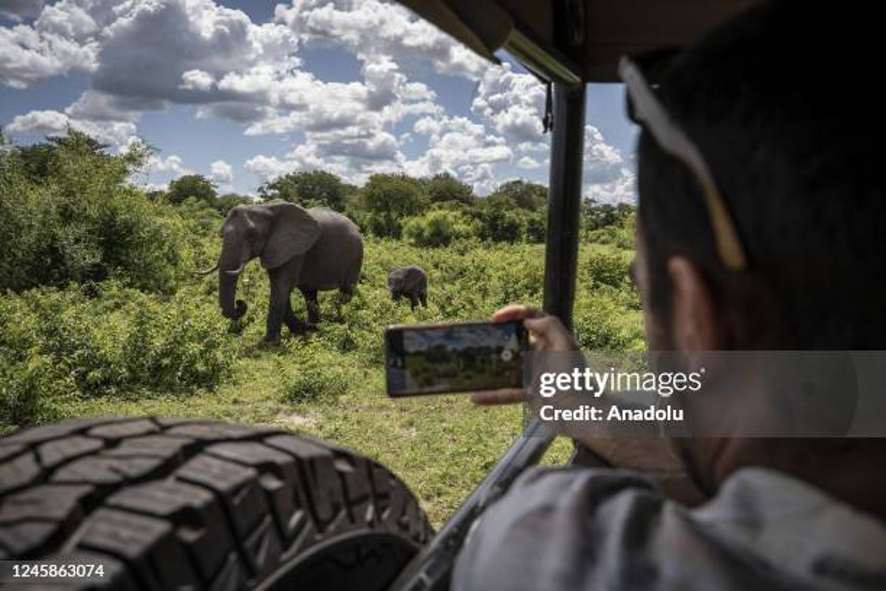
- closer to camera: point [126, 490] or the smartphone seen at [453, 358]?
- It's point [126, 490].
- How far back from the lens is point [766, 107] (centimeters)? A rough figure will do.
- Roughly 82 cm.
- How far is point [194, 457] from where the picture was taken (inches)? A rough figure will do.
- Roughly 44 in.
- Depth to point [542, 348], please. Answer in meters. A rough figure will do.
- I'd say 1.30 m.
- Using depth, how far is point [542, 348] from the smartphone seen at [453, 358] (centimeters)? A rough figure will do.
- The distance is about 10 cm.
